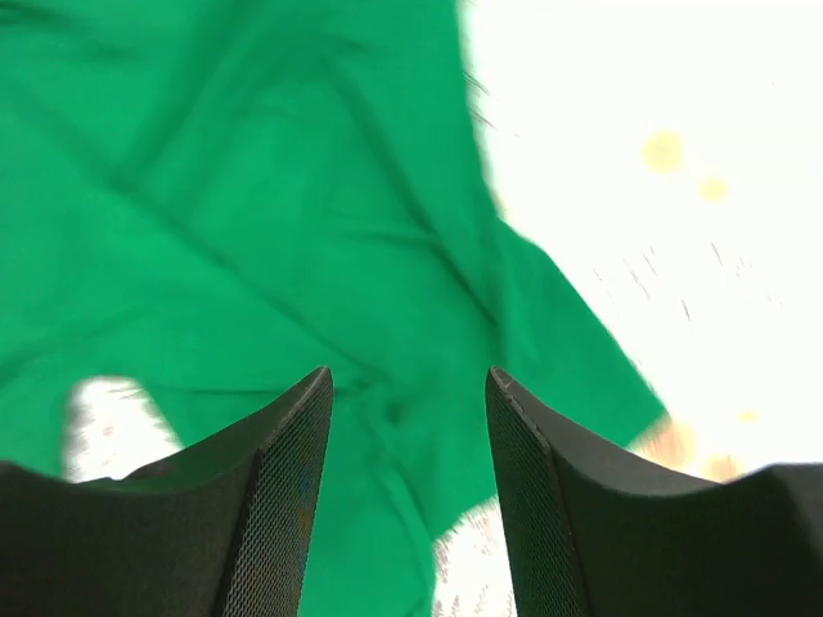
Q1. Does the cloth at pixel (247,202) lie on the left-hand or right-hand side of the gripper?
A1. Left, that's it.

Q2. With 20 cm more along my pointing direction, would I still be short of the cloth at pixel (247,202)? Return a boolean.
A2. False

